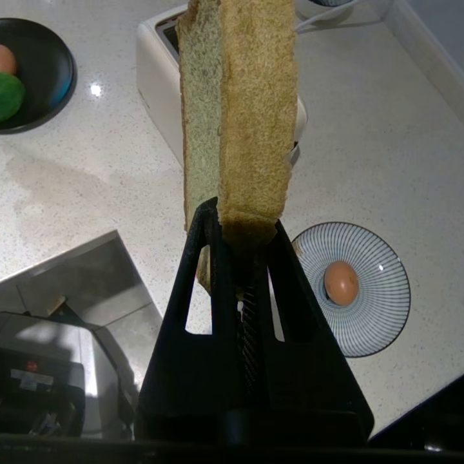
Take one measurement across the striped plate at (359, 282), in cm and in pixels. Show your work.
Real span: about 17.9 cm
Edges: (332, 222), (388, 344)
Apparent span = sqrt((388 - 332)^2 + (344 - 222)^2) = 134 px
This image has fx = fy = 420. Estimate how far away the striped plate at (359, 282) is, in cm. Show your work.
Distance from the camera = focal length * real span / apparent span = 420 * 17.9 / 134 = 56.1 cm
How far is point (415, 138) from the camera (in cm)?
67.1
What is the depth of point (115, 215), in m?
0.584
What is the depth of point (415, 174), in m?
0.651
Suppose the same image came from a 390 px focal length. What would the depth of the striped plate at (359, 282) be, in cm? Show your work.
Distance from the camera = focal length * real span / apparent span = 390 * 17.9 / 134 = 52.1 cm
